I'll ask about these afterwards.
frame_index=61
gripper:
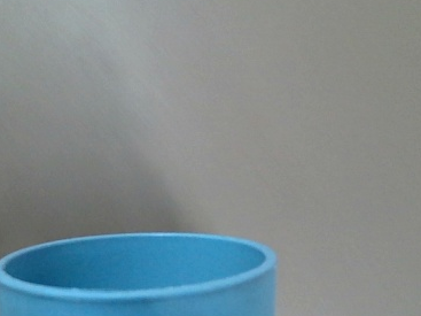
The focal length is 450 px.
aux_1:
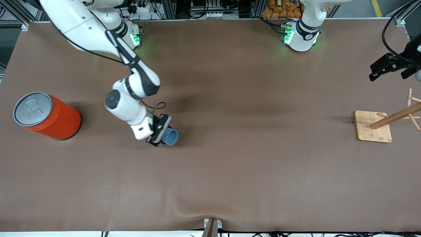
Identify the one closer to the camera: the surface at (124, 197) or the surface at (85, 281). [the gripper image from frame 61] The surface at (85, 281).
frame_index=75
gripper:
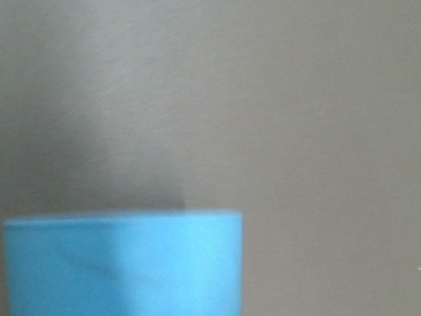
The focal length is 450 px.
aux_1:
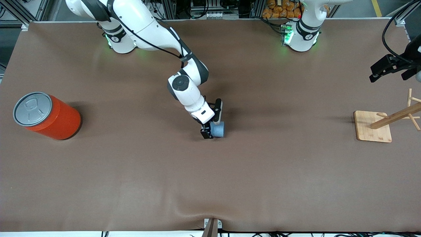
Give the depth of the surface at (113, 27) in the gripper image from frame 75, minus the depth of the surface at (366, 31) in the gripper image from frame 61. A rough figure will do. -5 cm.
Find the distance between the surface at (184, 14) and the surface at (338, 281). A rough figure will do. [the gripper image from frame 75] 15 cm.
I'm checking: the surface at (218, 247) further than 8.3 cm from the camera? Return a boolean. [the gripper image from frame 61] True
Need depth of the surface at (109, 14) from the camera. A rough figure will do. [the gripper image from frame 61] 26 cm.
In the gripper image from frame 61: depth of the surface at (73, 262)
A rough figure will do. 15 cm.
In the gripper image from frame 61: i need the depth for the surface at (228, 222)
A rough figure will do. 23 cm.
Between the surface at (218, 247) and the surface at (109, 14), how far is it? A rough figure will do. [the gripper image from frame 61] 17 cm.
